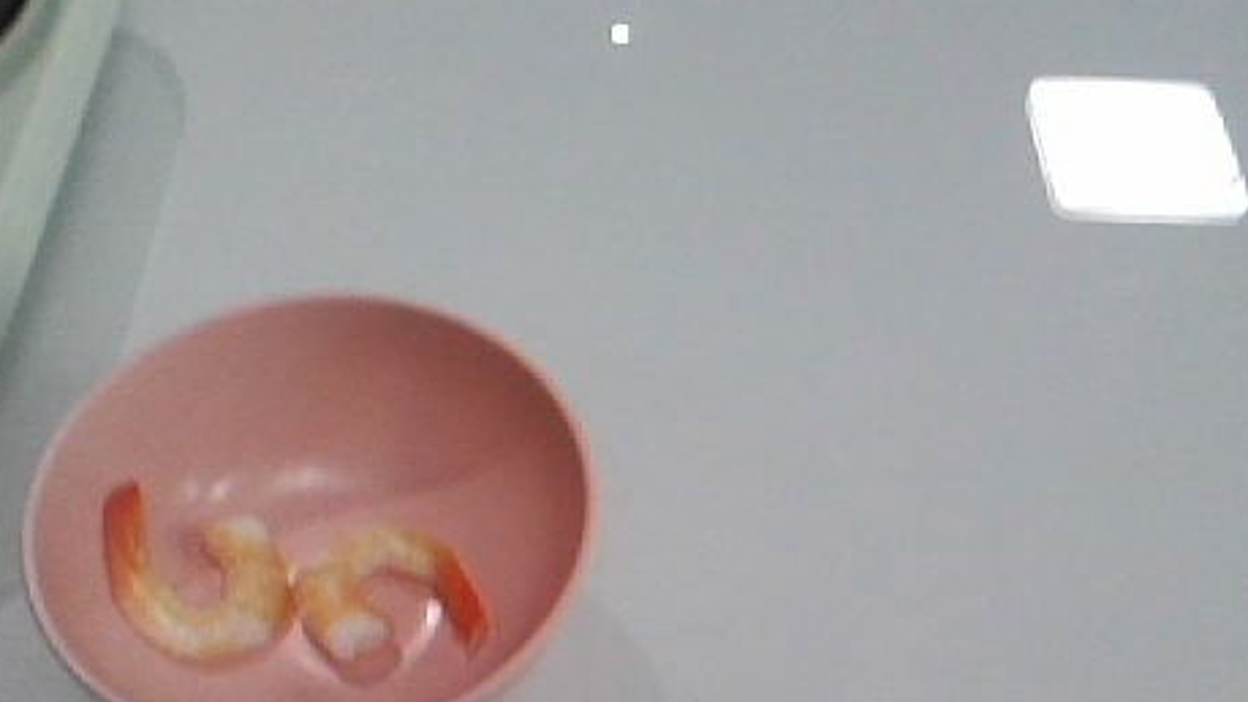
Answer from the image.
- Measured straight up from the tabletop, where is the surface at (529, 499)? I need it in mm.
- roughly 31mm
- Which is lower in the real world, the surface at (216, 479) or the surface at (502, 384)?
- the surface at (216, 479)
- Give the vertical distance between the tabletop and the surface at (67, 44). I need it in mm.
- roughly 56mm
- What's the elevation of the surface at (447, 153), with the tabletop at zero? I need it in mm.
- roughly 0mm
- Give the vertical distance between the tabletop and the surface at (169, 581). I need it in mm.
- roughly 19mm
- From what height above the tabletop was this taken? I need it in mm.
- roughly 324mm
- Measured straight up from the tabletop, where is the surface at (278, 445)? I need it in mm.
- roughly 24mm
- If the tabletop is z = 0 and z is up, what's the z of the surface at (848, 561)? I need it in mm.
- roughly 0mm
